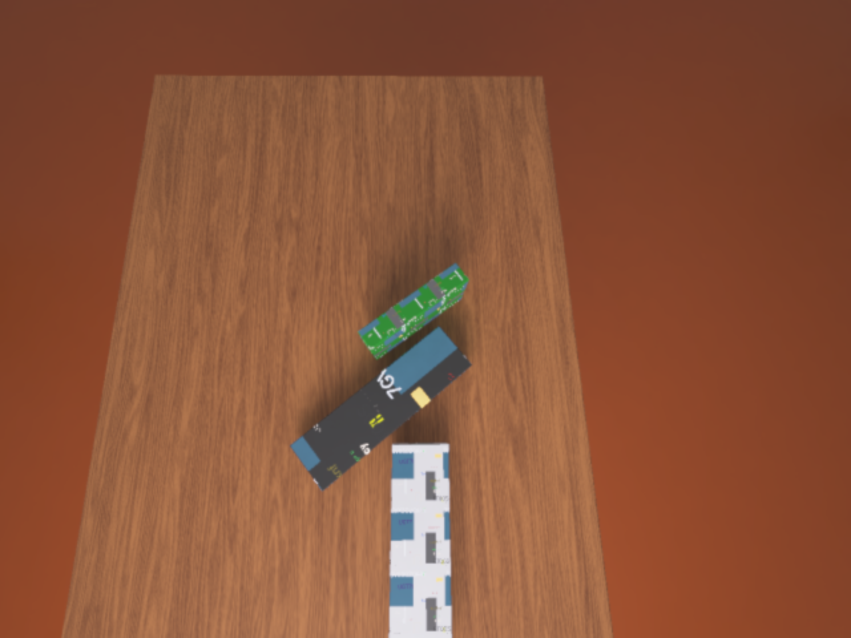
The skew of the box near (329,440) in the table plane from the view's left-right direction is 40 degrees.
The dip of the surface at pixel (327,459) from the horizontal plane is 0 degrees.
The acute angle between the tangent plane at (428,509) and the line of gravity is 90 degrees.
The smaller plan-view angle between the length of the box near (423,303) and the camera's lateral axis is 37 degrees.
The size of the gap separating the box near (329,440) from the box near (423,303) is 0.6 inches.
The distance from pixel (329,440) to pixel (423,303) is 6.9 inches.
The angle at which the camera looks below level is 76 degrees.
